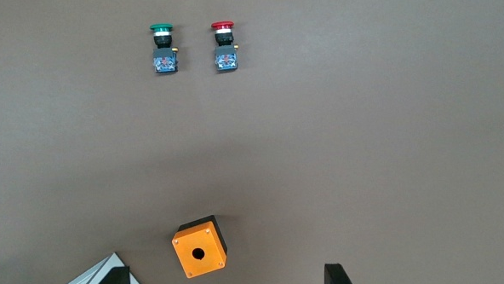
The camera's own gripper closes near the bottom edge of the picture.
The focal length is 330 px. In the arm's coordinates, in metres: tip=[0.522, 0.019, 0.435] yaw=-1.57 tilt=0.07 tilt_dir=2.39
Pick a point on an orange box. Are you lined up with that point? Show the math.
Orange box: pixel (199, 245)
Spot straight below the gripper: (253, 142)
Gap right in the image: about -0.095 m
Gap up in the image: about -0.174 m
Image right, in the arm's axes = (cos(yaw), sin(yaw)) = (cos(-1.57), sin(-1.57)) = (0.001, -1.000)
Image up, in the arm's axes = (-sin(yaw), cos(yaw)) = (1.000, 0.001)
Move = gap right * image right + gap up * image up = -0.095 * (0.001, -1.000) + (-0.174) * (1.000, 0.001) = (-0.174, 0.095) m
New position = tip + move = (0.522, 0.019) + (-0.174, 0.095) = (0.348, 0.114) m
Length of the move = sqrt((-0.174)^2 + 0.095^2) = 0.198 m
Lined up (within 0.02 m)? 0.198 >= 0.02, so no
